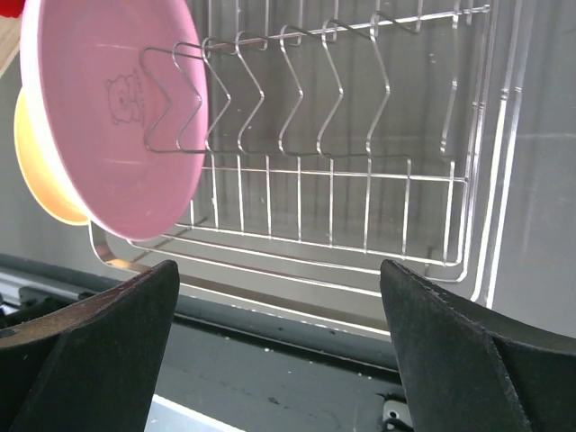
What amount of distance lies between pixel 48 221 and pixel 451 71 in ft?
1.873

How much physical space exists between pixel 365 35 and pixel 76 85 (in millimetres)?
212

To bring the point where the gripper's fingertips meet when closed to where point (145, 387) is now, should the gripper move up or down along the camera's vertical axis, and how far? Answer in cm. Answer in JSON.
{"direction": "down", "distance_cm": 3.4}

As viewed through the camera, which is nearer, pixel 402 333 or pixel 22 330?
pixel 22 330

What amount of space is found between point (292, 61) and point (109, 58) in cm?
14.8

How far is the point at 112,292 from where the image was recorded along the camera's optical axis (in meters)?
0.105

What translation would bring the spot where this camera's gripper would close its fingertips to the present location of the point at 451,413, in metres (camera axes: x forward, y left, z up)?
(-0.062, -0.045, -0.028)

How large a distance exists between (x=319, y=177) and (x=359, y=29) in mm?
125

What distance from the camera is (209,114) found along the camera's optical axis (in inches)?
14.21

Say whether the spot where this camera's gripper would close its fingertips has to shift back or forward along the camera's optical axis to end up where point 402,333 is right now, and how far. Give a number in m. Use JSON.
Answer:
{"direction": "back", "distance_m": 0.027}

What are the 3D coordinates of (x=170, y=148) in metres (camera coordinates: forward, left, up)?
(0.294, 0.098, 0.059)

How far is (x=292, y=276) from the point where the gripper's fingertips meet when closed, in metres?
0.206

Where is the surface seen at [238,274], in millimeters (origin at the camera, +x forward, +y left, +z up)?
(384, 53, -60)

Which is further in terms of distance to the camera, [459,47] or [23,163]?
[23,163]

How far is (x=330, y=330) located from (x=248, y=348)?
0.099 metres

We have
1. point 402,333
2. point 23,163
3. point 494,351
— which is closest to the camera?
point 494,351

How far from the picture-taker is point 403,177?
11.24 inches

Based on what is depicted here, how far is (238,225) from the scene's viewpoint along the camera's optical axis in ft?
1.217

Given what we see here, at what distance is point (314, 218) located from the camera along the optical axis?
0.330m

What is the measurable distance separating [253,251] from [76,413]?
291 mm

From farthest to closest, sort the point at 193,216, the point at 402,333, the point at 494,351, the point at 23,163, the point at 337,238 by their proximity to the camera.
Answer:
1. the point at 23,163
2. the point at 193,216
3. the point at 337,238
4. the point at 402,333
5. the point at 494,351

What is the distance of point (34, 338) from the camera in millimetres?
69

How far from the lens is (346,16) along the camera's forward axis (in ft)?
0.928

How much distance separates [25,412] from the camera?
0.063 meters

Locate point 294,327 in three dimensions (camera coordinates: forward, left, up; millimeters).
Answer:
(382, -7, -117)

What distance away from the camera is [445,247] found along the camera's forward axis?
28.3 centimetres

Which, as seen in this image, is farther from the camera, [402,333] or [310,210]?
[310,210]
